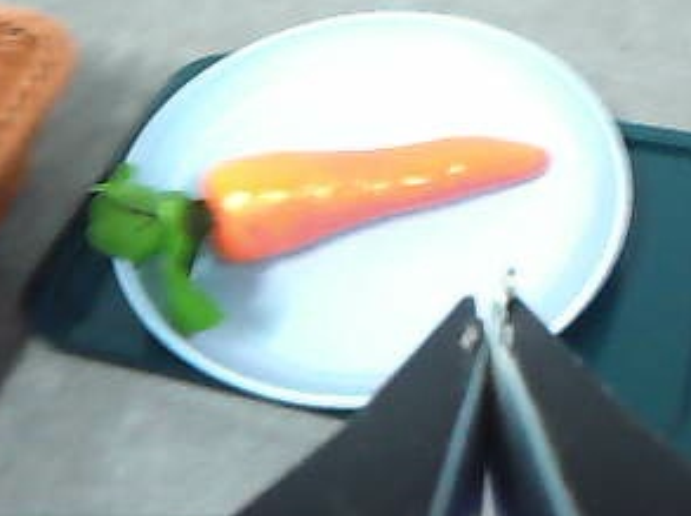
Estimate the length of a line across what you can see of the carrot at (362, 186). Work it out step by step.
Physical span ~ 13.4 cm
Edges: (212, 216), (541, 151)
Span in the image = sqrt((541 - 212)**2 + (216 - 151)**2) = 335 px
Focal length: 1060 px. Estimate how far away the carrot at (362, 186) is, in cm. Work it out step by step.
Depth = focal length * physical span / span in the image = 1060 * 13.4 / 335 = 42.4 cm
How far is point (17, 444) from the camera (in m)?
0.377
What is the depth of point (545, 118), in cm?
45.5
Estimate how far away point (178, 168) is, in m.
0.444
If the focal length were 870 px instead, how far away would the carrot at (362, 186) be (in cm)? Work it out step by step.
Depth = focal length * physical span / span in the image = 870 * 13.4 / 335 = 34.8 cm
